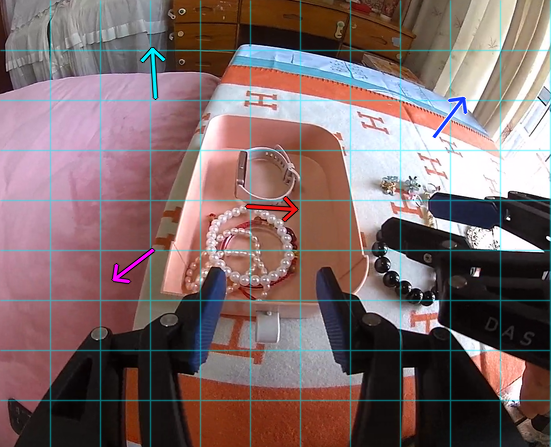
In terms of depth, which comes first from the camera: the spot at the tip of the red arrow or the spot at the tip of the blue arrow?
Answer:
In the depth comparison of the spot at the tip of the red arrow and the spot at the tip of the blue arrow, the closer one is the spot at the tip of the red arrow.
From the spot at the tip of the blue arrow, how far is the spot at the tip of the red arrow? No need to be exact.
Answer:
A string stretched from the spot at the tip of the blue arrow to the spot at the tip of the red arrow would measure 86 centimetres.
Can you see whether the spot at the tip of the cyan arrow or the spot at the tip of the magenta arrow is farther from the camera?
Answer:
Of the two, the spot at the tip of the cyan arrow and the spot at the tip of the magenta arrow, the farther is the spot at the tip of the cyan arrow.
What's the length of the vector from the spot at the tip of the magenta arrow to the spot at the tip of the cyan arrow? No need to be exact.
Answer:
Between the spot at the tip of the magenta arrow and the spot at the tip of the cyan arrow, the distance is 123 centimetres.
